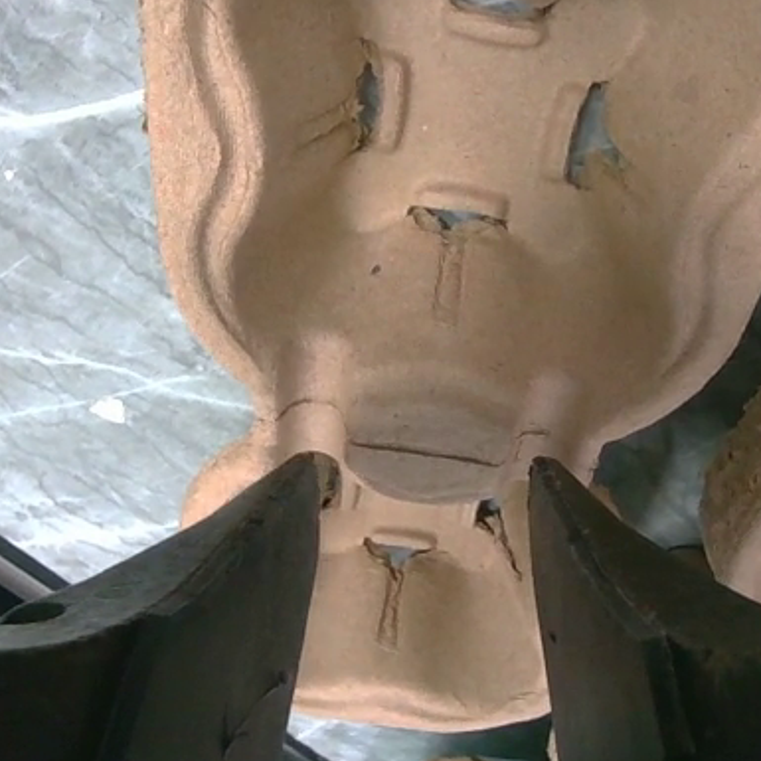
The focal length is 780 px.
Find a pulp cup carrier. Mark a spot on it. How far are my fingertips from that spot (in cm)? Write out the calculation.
Where the fingertips would meet: at (421, 471), depth ≈ 14.9 cm
Pulp cup carrier: at (475, 202), depth ≈ 16.9 cm
Forward = object depth − fingertip depth = 16.9 − 14.9 = 2.0 cm
Right of the fingertips ≈ 1.1 cm
Down from the fingertips ≈ -5.6 cm
Distance = √(forward² + right² + down²) = √(2.0² + 1.1² + (-5.6)²) = 6.0 cm
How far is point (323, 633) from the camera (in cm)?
22.0
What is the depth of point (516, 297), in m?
0.164
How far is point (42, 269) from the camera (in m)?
0.191
